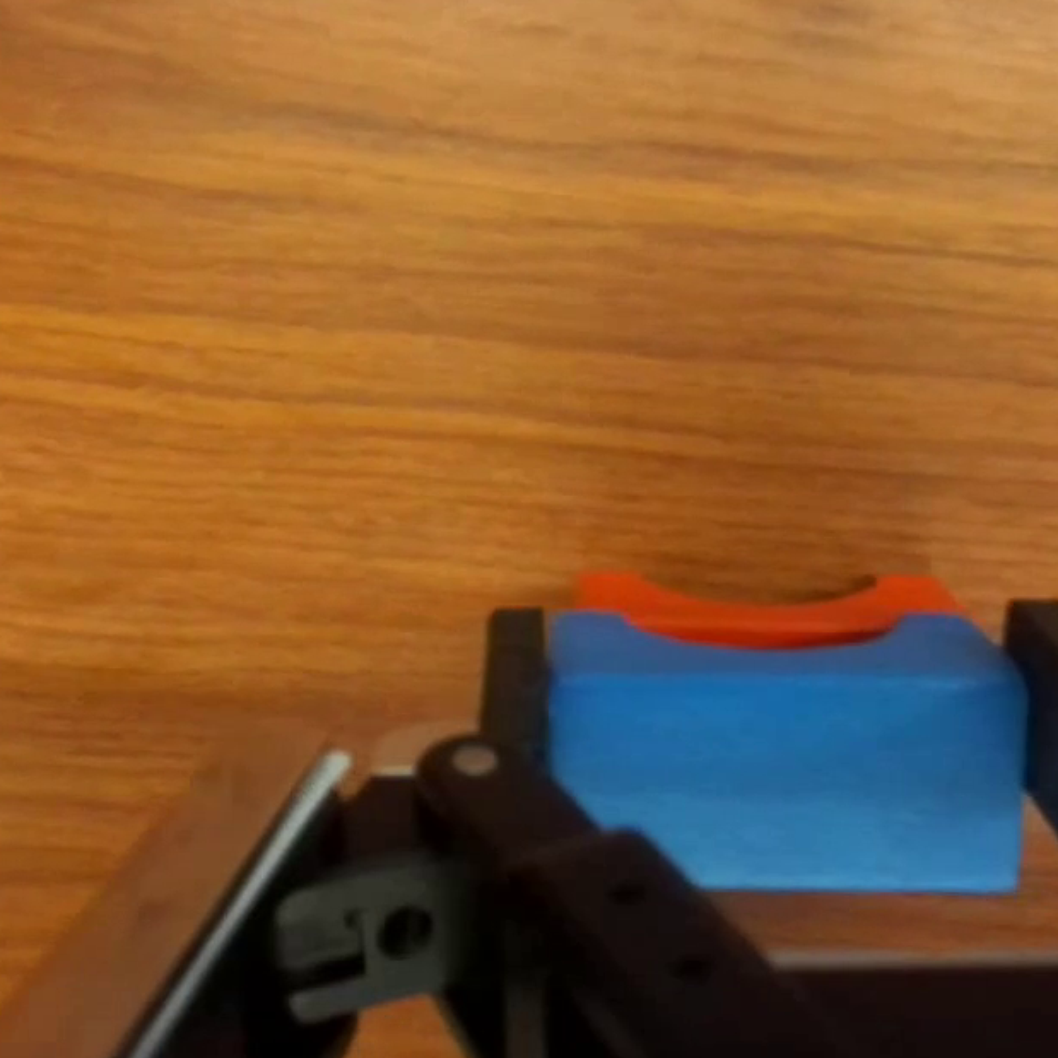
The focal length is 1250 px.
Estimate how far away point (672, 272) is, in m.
0.209
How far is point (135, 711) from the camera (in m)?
0.229
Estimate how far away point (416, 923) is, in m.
0.118
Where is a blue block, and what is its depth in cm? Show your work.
Location: (788, 776)
Edges: (786, 888), (788, 649)
Size in the image = sqrt((788 - 786)^2 + (888 - 649)^2) = 239 px
Actual size ≈ 3.0 cm
Distance = focal length * actual size / size in the image = 1250 * 3.0 / 239 = 15.7 cm
